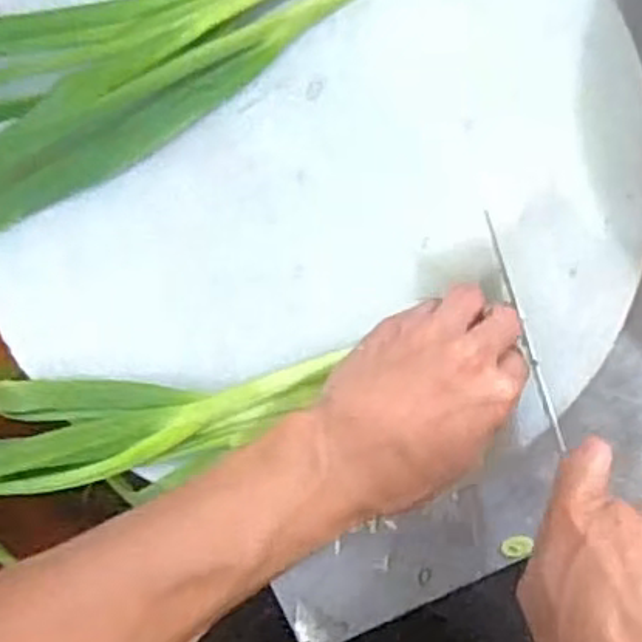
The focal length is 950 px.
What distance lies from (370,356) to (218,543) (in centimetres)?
11.7

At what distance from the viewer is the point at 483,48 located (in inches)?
20.19

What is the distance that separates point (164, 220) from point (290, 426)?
0.537 feet

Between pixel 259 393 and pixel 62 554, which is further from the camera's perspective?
pixel 259 393

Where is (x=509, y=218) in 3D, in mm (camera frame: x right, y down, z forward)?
(104, -55, 516)

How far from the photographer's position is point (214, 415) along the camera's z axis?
0.50m

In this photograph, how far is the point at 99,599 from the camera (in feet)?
1.08

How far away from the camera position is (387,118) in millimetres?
514

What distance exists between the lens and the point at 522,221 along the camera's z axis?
1.689 feet

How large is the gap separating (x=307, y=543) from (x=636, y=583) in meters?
0.14

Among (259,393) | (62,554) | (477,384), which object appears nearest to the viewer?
(62,554)

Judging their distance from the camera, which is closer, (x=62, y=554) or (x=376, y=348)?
(x=62, y=554)

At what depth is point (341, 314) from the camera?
1.726 ft

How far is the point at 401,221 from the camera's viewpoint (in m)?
0.52

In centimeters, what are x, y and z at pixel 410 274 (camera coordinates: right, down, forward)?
(5.0, -2.5, 52.3)

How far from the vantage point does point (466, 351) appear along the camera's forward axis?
16.32 inches

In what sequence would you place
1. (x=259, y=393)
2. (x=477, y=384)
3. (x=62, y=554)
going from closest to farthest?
(x=62, y=554), (x=477, y=384), (x=259, y=393)

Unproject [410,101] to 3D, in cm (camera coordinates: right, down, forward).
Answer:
(4.9, -11.6, 51.4)

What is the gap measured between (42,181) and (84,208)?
0.02 metres

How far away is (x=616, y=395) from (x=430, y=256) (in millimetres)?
137

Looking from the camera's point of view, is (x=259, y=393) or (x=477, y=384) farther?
(x=259, y=393)

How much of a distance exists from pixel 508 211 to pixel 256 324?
15.1 cm

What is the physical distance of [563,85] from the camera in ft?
1.67
